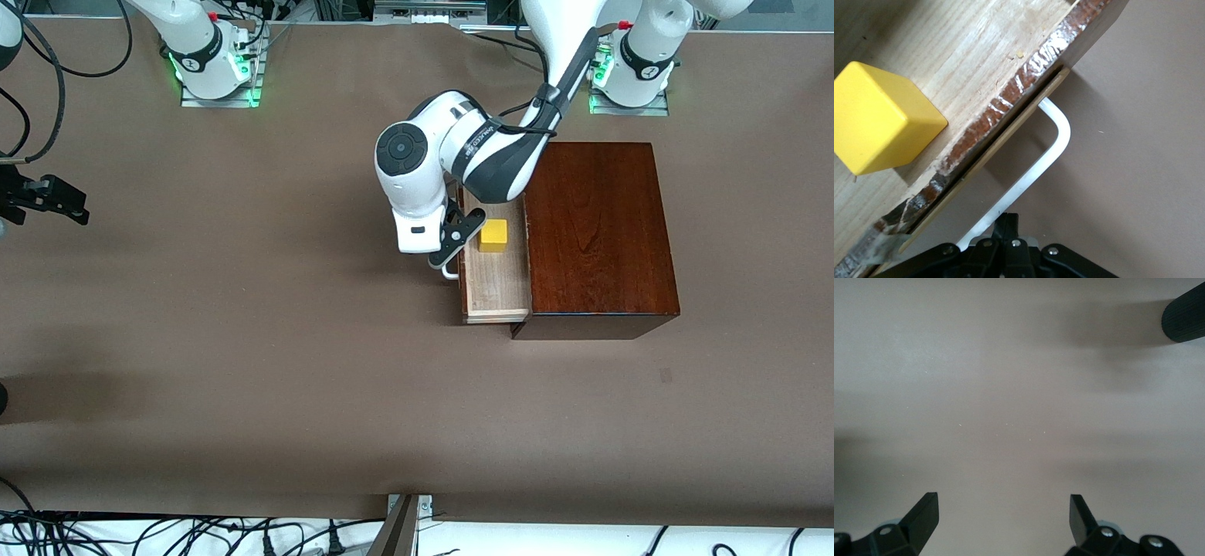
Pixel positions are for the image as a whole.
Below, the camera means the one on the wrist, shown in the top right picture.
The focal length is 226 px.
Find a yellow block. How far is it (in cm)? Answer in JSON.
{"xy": [883, 119], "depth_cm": 13.8}
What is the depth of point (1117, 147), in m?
0.274
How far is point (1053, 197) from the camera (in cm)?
28.9
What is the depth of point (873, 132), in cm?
13.9
